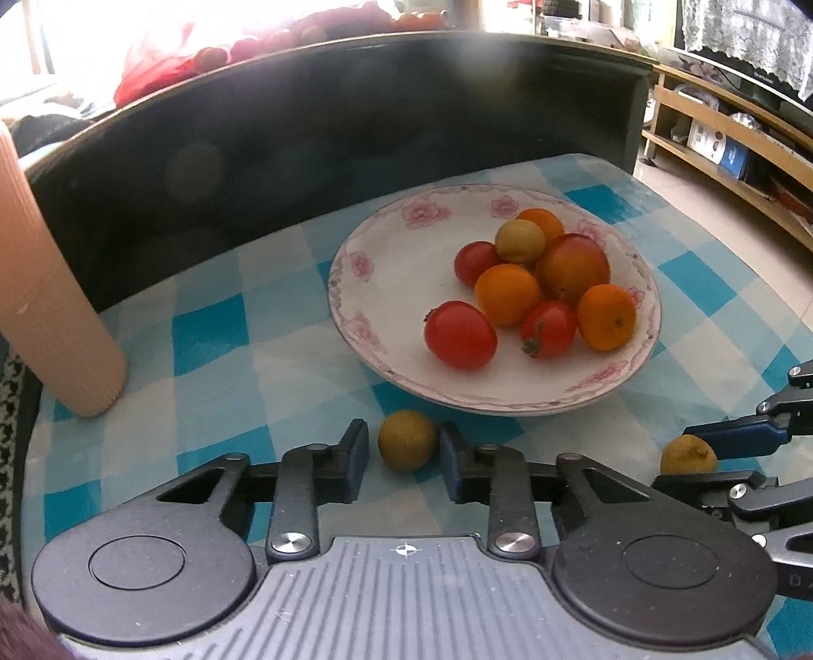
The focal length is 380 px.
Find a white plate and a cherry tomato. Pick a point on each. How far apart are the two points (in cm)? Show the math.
White plate: at (394, 269), depth ≈ 22.9 cm
Cherry tomato: at (458, 333), depth ≈ 17.2 cm
Difference across the image ≈ 5.1 cm
Depth difference = 22.9 − 17.2 = 5.7 cm
Straight-line distance = √(difference across the image² + depth difference²) = √(5.1² + 5.7²) = 7.6 cm
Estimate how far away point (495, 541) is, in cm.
6.3
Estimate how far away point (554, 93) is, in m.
0.28
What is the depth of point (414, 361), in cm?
18.1
